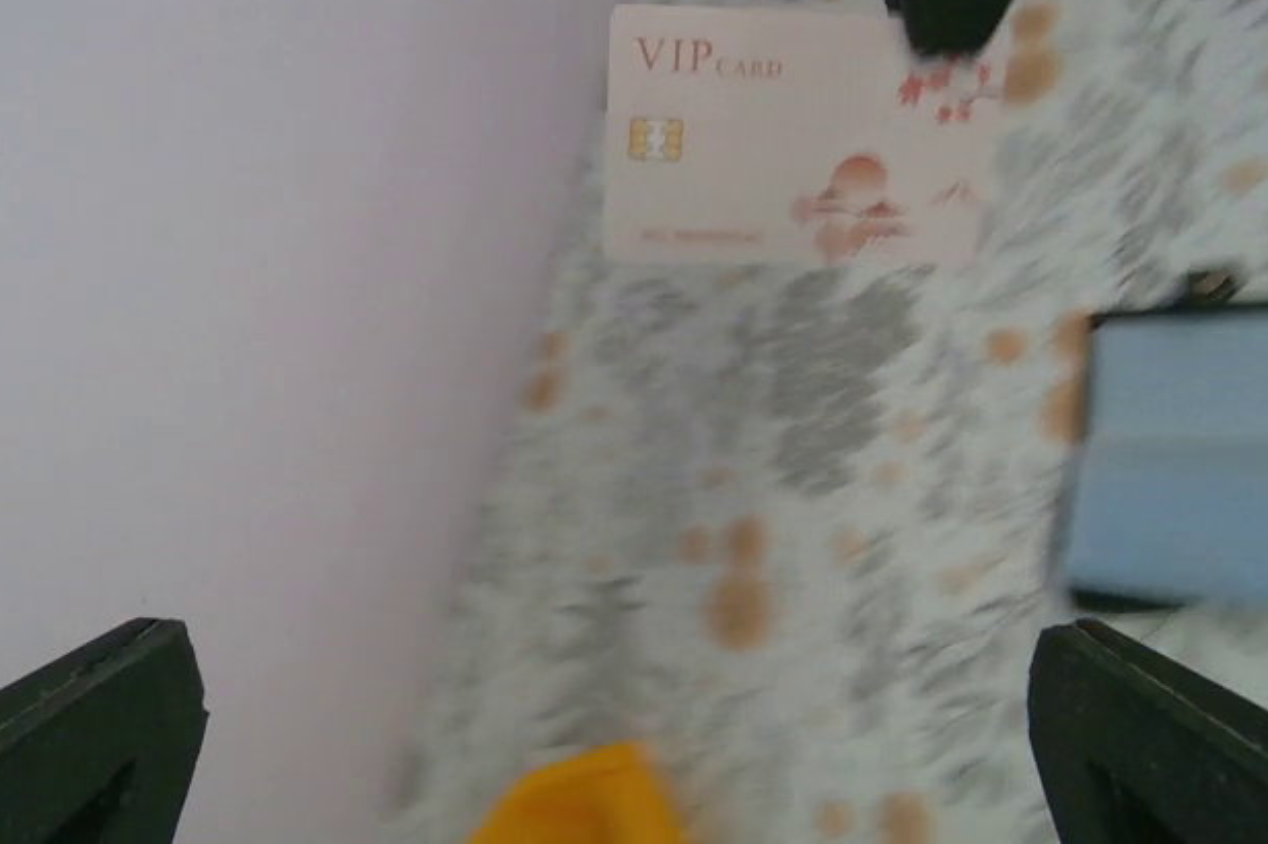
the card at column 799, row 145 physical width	5.3 cm
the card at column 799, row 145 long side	8.4 cm
